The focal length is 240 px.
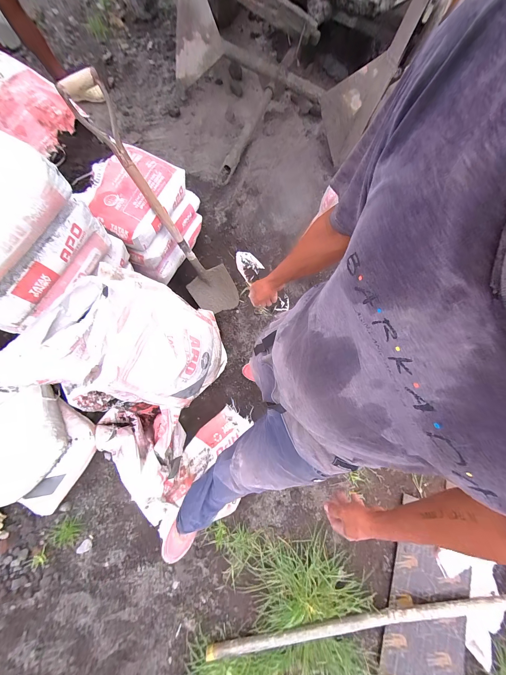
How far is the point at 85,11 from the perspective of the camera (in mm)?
1315

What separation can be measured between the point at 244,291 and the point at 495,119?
1.136m

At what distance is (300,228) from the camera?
132.9cm

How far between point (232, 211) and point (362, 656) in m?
2.086

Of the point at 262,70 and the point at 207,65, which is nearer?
the point at 262,70

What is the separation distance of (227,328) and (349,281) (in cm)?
101.4

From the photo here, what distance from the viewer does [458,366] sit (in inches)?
6.56

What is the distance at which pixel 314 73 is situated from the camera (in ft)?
4.553

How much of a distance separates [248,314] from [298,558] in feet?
3.683

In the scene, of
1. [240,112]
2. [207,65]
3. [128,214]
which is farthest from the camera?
[240,112]

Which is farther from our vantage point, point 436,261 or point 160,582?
point 160,582

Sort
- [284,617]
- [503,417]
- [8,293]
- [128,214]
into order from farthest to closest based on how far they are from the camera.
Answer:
[284,617] → [128,214] → [8,293] → [503,417]

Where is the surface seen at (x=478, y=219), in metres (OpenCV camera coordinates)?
(0.133, -0.070, 0.144)

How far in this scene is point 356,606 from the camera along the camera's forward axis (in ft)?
3.378

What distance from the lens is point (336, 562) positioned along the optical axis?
108.2cm

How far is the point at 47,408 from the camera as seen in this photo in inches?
37.69

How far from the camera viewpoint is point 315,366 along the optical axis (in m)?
0.312

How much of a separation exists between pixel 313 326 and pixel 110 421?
1124 millimetres

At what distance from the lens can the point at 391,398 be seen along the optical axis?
0.230 metres

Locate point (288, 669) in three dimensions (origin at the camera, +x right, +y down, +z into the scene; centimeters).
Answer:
(14.1, 133.1, 97.7)

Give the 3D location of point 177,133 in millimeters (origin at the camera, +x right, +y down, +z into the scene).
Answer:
(-402, -1090, 1301)

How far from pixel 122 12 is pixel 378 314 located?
221.1cm
